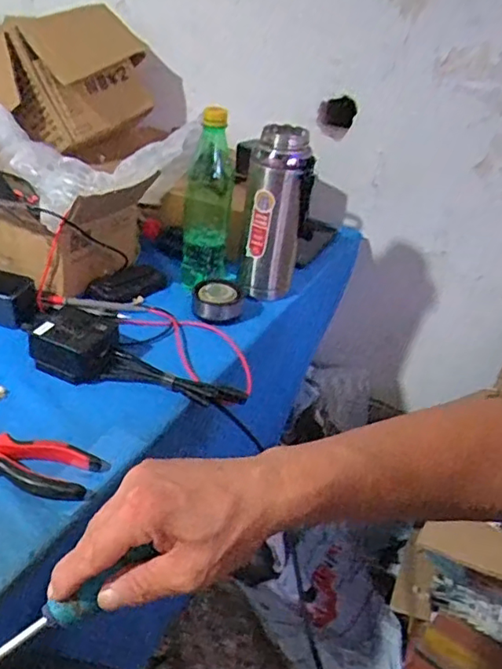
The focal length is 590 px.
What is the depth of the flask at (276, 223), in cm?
79.2
